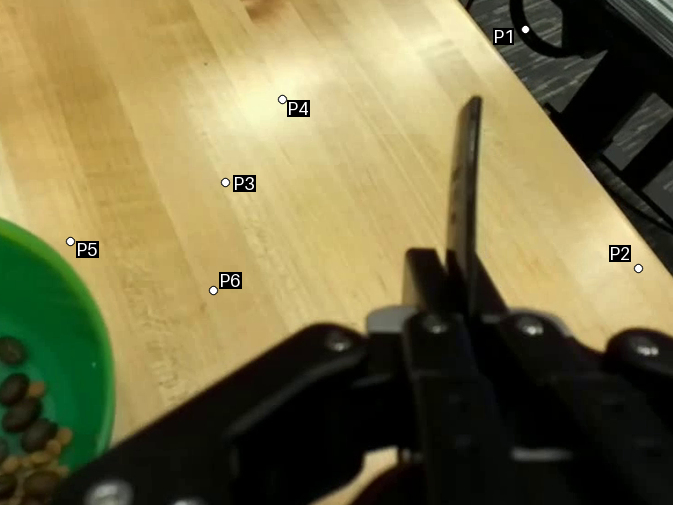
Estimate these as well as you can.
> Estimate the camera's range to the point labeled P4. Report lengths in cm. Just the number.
32.1
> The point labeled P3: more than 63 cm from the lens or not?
no
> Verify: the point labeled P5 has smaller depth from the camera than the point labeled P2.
yes
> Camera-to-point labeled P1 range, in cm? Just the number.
104.5
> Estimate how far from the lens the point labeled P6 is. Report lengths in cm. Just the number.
26.3
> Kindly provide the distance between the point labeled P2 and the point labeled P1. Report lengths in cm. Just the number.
82.8
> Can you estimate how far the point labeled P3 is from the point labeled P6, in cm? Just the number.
5.2
